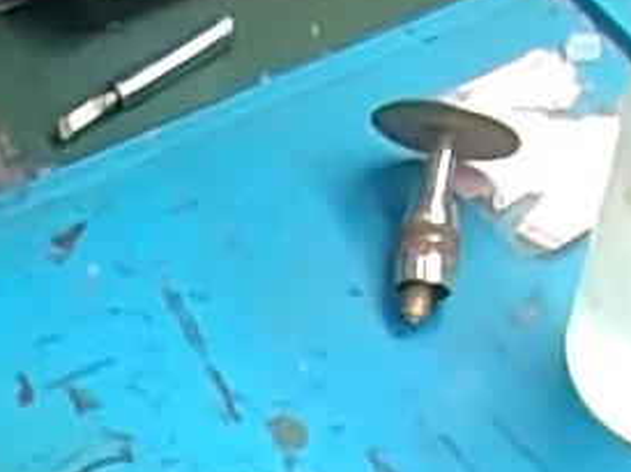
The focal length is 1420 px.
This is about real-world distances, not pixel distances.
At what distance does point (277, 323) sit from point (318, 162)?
3.3 centimetres

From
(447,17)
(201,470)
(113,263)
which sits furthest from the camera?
(447,17)

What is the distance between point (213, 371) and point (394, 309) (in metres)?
0.031

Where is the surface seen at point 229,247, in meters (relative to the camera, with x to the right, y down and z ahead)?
(-0.014, 0.002, 0.235)

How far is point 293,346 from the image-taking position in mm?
224

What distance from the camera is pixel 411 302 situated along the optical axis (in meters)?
0.223

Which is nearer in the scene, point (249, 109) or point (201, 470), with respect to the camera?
point (201, 470)

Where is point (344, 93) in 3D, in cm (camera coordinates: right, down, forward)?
(0.5, -2.6, 25.4)

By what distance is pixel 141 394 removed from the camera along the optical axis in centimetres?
22.0

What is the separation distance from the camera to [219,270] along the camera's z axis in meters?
0.233

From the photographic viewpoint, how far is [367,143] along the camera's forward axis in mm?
245

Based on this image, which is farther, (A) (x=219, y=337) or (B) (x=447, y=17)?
(B) (x=447, y=17)

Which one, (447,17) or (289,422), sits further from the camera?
(447,17)

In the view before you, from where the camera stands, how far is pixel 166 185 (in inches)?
9.58

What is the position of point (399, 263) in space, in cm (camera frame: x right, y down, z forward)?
(1.3, 0.4, 22.6)

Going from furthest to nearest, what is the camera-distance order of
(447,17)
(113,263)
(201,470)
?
(447,17)
(113,263)
(201,470)

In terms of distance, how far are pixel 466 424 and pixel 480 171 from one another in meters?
0.048

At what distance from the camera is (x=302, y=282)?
0.232 m

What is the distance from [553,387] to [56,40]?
11.4 centimetres

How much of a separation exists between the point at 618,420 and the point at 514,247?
3.5 centimetres

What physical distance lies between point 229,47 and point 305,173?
0.035 metres

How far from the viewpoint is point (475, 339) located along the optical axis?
224mm

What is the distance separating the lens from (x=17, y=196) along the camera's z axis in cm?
24.0
